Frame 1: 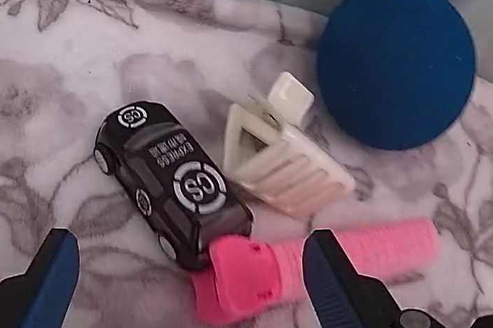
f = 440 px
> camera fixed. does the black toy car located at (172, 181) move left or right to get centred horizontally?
right
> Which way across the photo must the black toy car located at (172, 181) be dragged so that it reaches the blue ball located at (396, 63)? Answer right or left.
right
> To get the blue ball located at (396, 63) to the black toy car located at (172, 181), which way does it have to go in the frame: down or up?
down
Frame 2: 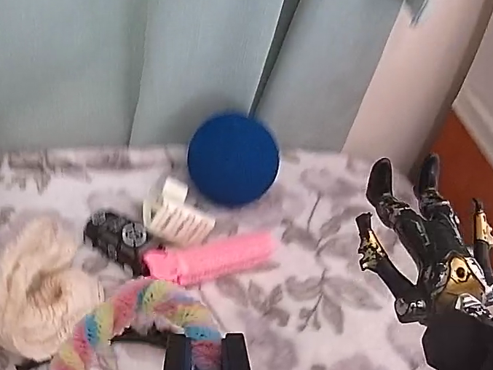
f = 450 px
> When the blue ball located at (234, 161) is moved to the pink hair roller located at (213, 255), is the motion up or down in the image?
down
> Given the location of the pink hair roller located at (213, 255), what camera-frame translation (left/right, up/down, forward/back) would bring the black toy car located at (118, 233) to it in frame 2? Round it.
right 7 cm, down 2 cm and forward 0 cm
